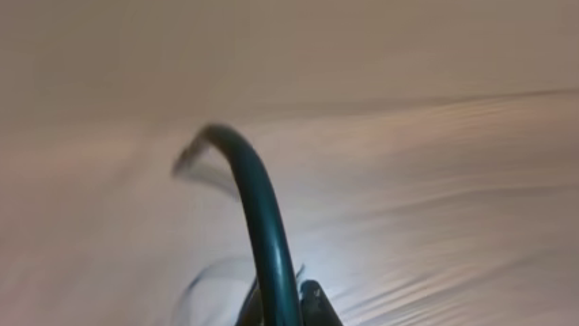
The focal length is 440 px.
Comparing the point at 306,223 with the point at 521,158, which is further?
the point at 521,158

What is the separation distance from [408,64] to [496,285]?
31.3 centimetres

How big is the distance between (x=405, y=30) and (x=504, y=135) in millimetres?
281

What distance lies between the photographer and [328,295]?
531 mm

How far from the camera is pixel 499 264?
587 millimetres

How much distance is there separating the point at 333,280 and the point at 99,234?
0.28m

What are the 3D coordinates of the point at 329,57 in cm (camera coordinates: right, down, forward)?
(5.0, -13.2, 54.8)

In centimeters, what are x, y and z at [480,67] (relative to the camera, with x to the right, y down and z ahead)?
(27.9, -14.0, 63.1)

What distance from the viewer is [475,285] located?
56.8 centimetres

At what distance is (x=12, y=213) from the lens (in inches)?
20.17

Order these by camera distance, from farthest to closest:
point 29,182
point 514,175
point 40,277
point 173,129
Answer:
point 514,175, point 173,129, point 29,182, point 40,277

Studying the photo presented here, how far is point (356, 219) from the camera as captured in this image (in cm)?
58.1

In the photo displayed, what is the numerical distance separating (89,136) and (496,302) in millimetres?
563

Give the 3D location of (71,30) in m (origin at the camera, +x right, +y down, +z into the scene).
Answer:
(-0.215, -0.131, 0.432)

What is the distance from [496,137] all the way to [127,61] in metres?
0.55

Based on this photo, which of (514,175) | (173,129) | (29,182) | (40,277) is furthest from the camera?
(514,175)

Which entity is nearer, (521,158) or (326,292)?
(326,292)

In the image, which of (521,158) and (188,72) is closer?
(188,72)

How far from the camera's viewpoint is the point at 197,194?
56.0cm

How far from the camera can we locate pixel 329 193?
592 millimetres

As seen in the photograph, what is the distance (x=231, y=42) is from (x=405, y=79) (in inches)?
10.48

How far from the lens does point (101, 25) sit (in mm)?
434

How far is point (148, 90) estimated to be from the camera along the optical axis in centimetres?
53.9
